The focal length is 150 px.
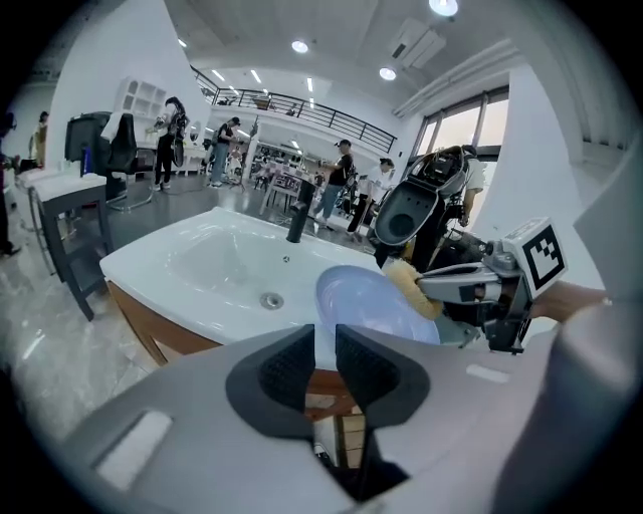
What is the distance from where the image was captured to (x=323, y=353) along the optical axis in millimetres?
175

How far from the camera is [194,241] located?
284 mm

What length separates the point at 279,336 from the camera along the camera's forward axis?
0.09m

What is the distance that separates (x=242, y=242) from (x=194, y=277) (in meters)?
0.18

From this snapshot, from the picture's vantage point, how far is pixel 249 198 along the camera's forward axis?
2682mm

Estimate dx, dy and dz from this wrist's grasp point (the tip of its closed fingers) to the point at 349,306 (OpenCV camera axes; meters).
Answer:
(0.041, 0.050, 0.168)

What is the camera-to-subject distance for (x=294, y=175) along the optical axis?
168.4cm

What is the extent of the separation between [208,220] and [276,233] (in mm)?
212

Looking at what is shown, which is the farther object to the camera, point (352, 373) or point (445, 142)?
point (445, 142)

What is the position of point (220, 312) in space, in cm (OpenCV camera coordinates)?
(-14.3, 8.4, 18.0)

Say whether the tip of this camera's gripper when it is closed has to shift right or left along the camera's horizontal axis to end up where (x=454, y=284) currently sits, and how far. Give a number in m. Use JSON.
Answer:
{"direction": "right", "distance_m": 0.146}

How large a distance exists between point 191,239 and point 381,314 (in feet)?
1.48

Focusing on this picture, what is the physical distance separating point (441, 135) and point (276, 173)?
14.877 ft

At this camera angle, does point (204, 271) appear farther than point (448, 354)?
Yes

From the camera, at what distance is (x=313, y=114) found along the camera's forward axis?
4.25 m

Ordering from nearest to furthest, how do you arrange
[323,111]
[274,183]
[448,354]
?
[448,354]
[274,183]
[323,111]

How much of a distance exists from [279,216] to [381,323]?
223.8 cm

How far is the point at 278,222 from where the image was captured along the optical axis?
6.615 ft

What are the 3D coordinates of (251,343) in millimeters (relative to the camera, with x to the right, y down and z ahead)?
(-42, 53, 76)

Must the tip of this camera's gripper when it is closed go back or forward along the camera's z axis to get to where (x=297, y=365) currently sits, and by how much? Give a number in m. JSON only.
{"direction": "back", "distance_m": 0.027}

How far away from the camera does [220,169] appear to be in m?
2.64

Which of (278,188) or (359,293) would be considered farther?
(278,188)

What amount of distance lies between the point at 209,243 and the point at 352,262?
1.311 ft

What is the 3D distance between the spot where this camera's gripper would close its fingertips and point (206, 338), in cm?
16.8

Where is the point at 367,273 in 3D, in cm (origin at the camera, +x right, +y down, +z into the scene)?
(10.6, 5.0, 35.8)

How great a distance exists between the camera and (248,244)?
0.38 meters

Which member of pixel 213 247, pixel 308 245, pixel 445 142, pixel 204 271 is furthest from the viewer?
pixel 445 142
